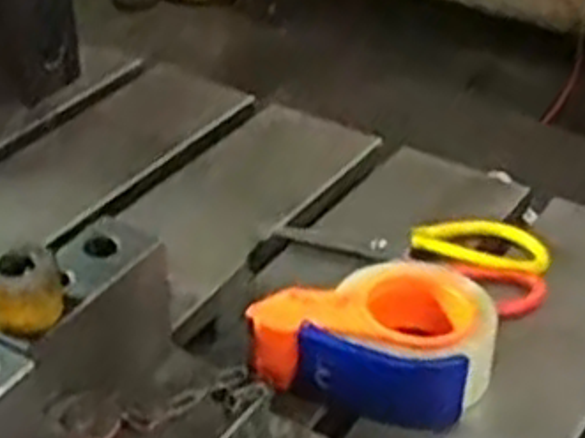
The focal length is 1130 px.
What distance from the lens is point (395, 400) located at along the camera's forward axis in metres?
0.777

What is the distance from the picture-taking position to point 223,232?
1055 mm

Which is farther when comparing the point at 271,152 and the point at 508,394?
the point at 271,152

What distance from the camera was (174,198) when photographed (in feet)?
3.470

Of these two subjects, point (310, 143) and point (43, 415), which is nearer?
point (43, 415)

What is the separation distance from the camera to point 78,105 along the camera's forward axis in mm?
1239

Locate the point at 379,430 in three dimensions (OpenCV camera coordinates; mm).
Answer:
(58, 143, 780)

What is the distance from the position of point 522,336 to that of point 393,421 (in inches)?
5.47

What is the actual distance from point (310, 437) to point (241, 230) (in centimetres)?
35.1

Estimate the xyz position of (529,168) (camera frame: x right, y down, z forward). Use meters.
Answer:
(0.516, -0.112, 2.519)

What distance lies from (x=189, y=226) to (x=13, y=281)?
50.1 cm

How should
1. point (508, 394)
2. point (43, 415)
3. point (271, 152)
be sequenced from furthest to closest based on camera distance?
point (271, 152)
point (508, 394)
point (43, 415)

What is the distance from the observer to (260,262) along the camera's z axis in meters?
0.949

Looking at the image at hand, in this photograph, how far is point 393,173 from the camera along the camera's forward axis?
1.005 metres

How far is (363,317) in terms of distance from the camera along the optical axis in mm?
797

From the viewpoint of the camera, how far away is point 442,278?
0.838 metres

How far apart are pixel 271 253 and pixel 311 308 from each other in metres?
0.161

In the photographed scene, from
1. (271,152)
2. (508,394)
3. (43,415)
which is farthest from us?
(271,152)

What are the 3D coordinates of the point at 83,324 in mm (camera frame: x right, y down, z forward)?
(-118, 59, 631)

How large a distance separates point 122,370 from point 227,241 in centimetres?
40.9

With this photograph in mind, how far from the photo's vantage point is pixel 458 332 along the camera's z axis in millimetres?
805

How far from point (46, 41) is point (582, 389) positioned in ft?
1.633
